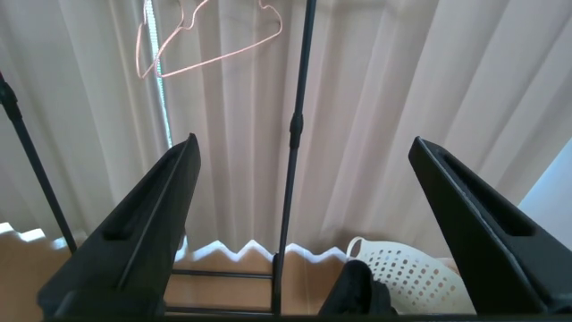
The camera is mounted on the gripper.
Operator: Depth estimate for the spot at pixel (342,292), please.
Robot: 89.3 cm.
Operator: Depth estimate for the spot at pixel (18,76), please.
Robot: 88.1 cm.
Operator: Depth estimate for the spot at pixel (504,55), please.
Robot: 85.5 cm.
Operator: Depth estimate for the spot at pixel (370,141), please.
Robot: 106.6 cm.
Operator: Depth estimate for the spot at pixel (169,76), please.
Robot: 88.7 cm.
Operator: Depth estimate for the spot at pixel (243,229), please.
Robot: 132.6 cm.
